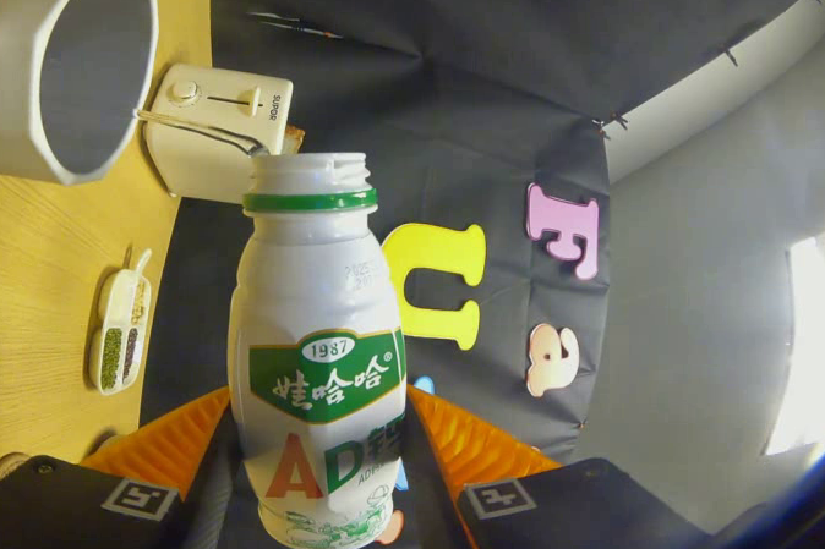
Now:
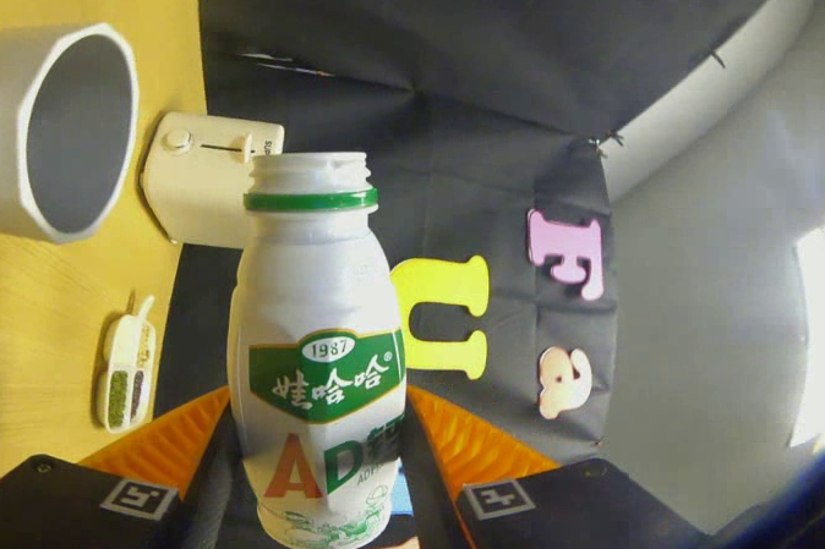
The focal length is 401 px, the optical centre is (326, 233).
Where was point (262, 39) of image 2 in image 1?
out of view
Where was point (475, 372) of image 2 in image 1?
[466, 343]
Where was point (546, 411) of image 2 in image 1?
[533, 388]
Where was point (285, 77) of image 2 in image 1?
[293, 36]
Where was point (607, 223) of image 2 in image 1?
[606, 204]
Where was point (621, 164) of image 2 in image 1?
[623, 147]
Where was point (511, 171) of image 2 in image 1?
[513, 144]
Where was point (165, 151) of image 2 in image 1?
[171, 102]
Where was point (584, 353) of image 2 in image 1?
[573, 333]
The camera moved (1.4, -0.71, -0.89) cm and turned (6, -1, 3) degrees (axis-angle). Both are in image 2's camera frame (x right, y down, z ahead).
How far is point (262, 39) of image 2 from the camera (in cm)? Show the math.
Match in image 1: out of view, so can't triangulate
Estimated depth ≈ 100.9 cm
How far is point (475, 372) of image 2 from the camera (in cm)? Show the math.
Match in image 1: (466, 343)
Lens distortion: too large to triangulate
Estimated depth ≈ 92.9 cm
